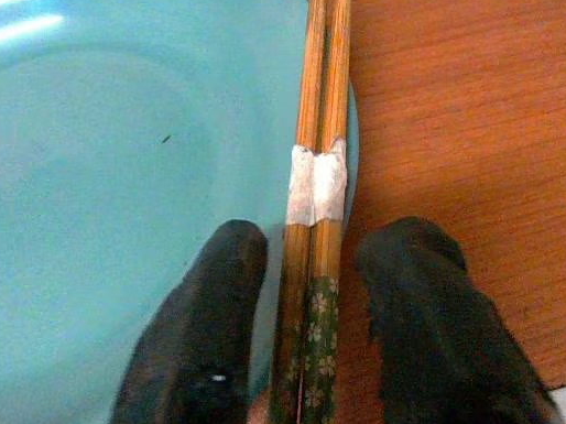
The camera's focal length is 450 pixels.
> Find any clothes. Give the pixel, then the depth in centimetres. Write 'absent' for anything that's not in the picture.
absent
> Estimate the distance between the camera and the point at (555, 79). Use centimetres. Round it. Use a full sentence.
The point at (555, 79) sits 16 centimetres from the camera.
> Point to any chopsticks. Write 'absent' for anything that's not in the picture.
(311, 98)
